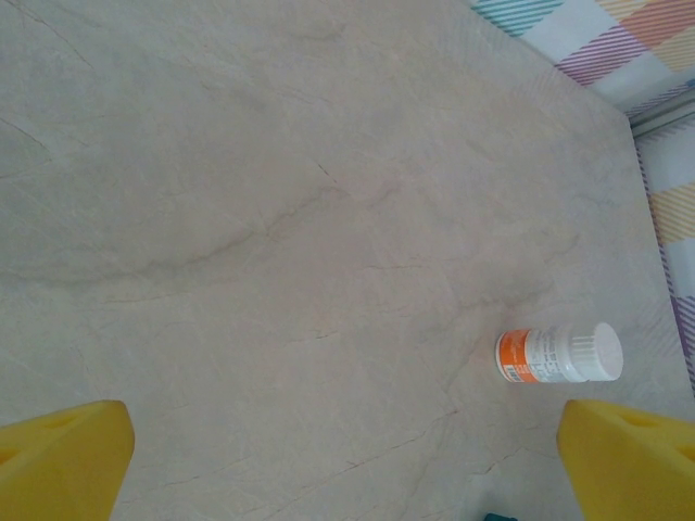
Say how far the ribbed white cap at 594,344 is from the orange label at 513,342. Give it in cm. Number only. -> 6.4
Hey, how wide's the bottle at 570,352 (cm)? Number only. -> 4.2
